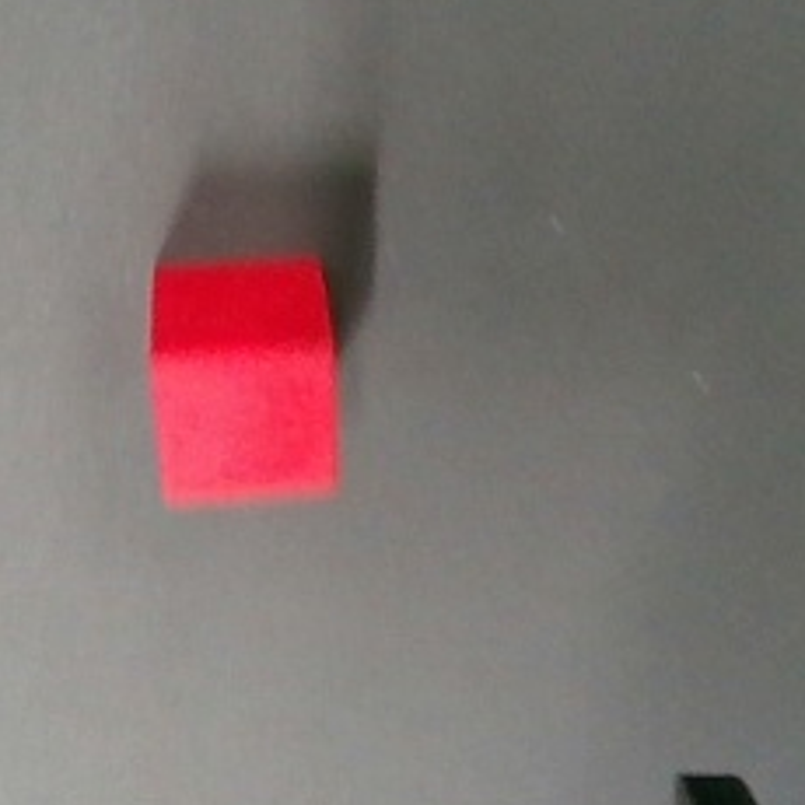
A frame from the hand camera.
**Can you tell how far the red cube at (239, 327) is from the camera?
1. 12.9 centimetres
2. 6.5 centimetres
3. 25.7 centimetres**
3. 25.7 centimetres

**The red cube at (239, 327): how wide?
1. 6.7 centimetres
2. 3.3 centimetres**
2. 3.3 centimetres

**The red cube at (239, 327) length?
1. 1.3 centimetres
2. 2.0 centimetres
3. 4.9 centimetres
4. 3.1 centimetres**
3. 4.9 centimetres

